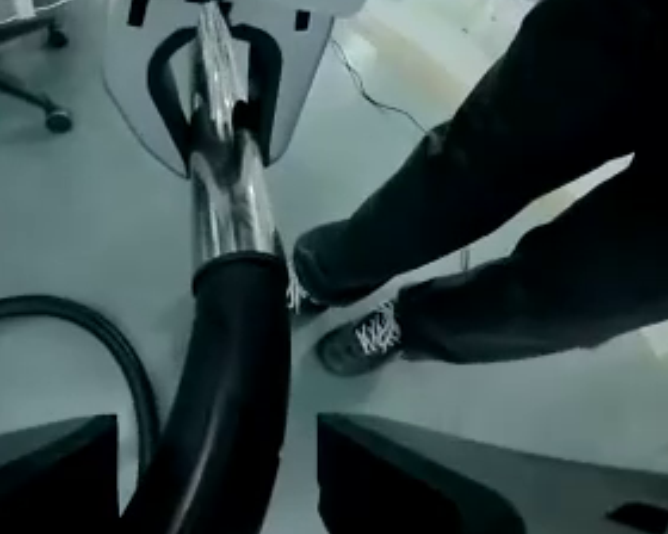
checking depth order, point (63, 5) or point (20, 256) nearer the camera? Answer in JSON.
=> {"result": "point (20, 256)"}
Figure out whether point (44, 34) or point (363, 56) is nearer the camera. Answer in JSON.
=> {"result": "point (44, 34)"}
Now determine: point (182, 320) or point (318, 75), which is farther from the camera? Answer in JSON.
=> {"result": "point (318, 75)"}
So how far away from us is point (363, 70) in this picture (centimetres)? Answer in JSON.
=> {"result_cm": 121.9}
